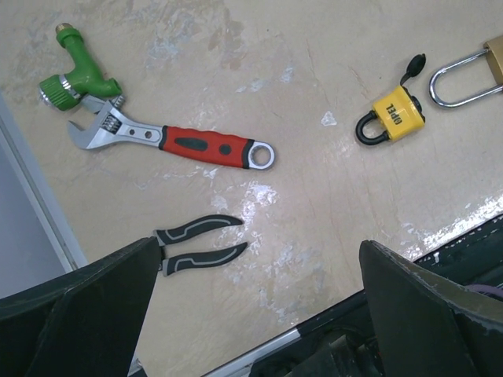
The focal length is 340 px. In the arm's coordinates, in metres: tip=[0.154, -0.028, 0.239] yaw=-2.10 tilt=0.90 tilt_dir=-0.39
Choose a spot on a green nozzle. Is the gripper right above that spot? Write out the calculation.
Green nozzle: at (61, 93)
Where the gripper would land: (300, 222)
Error right in the picture ≈ -0.272 m
Error up in the picture ≈ 0.144 m
Picture right, in the arm's axes = (cos(yaw), sin(yaw)) = (cos(-2.10), sin(-2.10)) = (-0.505, -0.863)
Picture up, in the arm's axes = (-sin(yaw), cos(yaw)) = (0.863, -0.505)
Move = error right · picture right + error up · picture up = -0.272 · (-0.505, -0.863) + 0.144 · (0.863, -0.505) = (0.262, 0.162) m
New position = tip + move = (0.154, -0.028) + (0.262, 0.162) = (0.416, 0.134) m
Distance to move = √(0.262² + 0.162²) = 0.308 m
Lined up (within 0.02 m)? 0.308 ≥ 0.02, so no
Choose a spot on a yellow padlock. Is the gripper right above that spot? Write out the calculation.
Yellow padlock: at (397, 109)
Where the gripper would land: (300, 222)
Error right in the picture ≈ 0.099 m
Error up in the picture ≈ 0.116 m
Picture right, in the arm's axes = (cos(yaw), sin(yaw)) = (cos(-2.10), sin(-2.10)) = (-0.505, -0.863)
Picture up, in the arm's axes = (-sin(yaw), cos(yaw)) = (0.863, -0.505)
Move = error right · picture right + error up · picture up = 0.099 · (-0.505, -0.863) + 0.116 · (0.863, -0.505) = (0.050, -0.144) m
New position = tip + move = (0.154, -0.028) + (0.050, -0.144) = (0.204, -0.172) m
Distance to move = √(0.050² + (-0.144)²) = 0.152 m
Lined up (within 0.02 m)? 0.152 ≥ 0.02, so no
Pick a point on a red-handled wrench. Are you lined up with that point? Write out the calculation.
Red-handled wrench: at (209, 147)
Where the gripper would land: (300, 222)
Error right in the picture ≈ -0.100 m
Error up in the picture ≈ 0.083 m
Picture right, in the arm's axes = (cos(yaw), sin(yaw)) = (cos(-2.10), sin(-2.10)) = (-0.505, -0.863)
Picture up, in the arm's axes = (-sin(yaw), cos(yaw)) = (0.863, -0.505)
Move = error right · picture right + error up · picture up = -0.100 · (-0.505, -0.863) + 0.083 · (0.863, -0.505) = (0.122, 0.044) m
New position = tip + move = (0.154, -0.028) + (0.122, 0.044) = (0.276, 0.016) m
Distance to move = √(0.122² + 0.044²) = 0.130 m
Lined up (within 0.02 m)? 0.130 ≥ 0.02, so no
